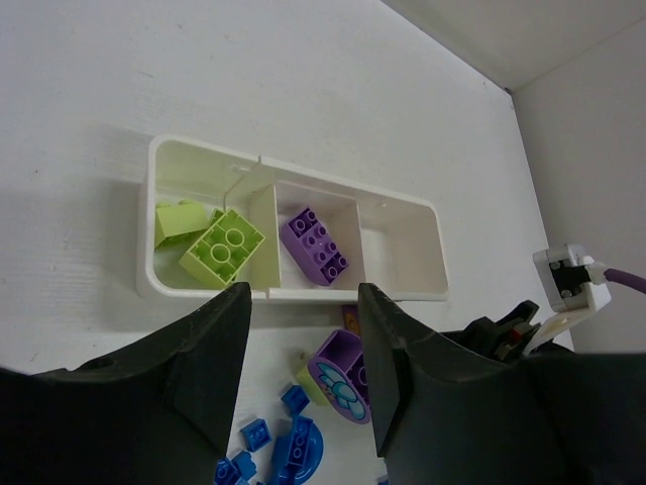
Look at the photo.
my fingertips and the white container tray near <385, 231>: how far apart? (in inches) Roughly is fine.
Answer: Around 11 inches
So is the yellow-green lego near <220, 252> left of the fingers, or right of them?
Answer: Left
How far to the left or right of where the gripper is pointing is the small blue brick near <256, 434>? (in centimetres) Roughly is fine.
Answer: Left: 4 centimetres
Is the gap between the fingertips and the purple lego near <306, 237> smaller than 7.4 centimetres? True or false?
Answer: False
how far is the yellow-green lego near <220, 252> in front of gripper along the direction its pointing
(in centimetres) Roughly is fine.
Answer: Around 8 centimetres
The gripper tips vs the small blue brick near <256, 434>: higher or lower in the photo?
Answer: Higher
